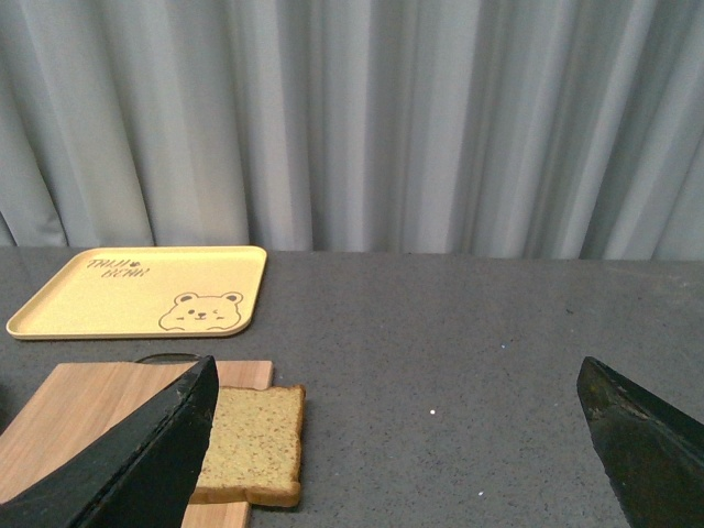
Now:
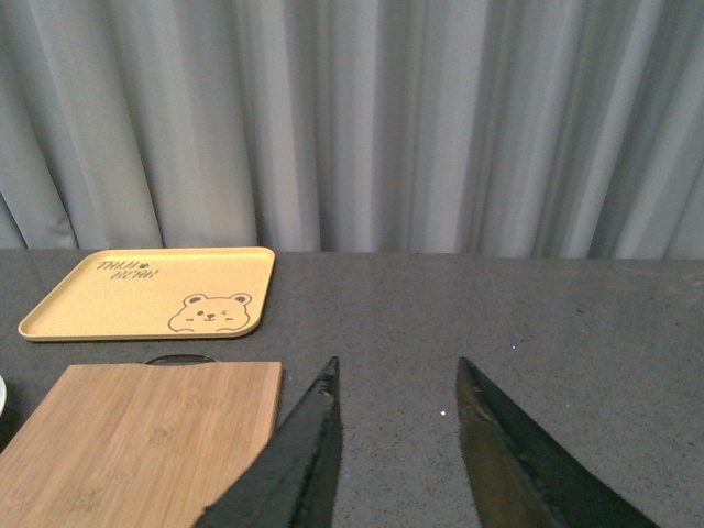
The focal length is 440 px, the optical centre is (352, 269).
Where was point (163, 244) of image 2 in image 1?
[154, 243]
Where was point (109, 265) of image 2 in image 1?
[99, 263]
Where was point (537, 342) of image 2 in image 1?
[526, 342]
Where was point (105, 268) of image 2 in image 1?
[95, 267]
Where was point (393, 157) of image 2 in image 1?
[385, 157]
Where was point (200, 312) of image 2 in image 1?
[191, 311]
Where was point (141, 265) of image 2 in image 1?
[132, 264]
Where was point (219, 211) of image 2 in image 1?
[211, 210]
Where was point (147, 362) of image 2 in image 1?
[137, 361]
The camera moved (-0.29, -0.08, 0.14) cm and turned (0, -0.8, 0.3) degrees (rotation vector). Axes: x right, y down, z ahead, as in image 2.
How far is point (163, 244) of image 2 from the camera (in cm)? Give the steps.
In image 1: (154, 243)
Lens distortion: small
With the camera's turn undone = (154, 243) rotated by (0, 0.8, -0.3) degrees = (161, 244)
Parallax in x = 161 - 163 = -2 px, too small to triangulate
Depth by eye ≈ 78.2 cm
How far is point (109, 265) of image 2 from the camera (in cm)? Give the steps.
In image 1: (99, 263)
Lens distortion: small
With the camera's turn undone = (99, 263) rotated by (0, 0.8, -0.3) degrees = (107, 264)
Parallax in x = 107 - 109 = -2 px, too small to triangulate
Depth by eye ≈ 71.5 cm
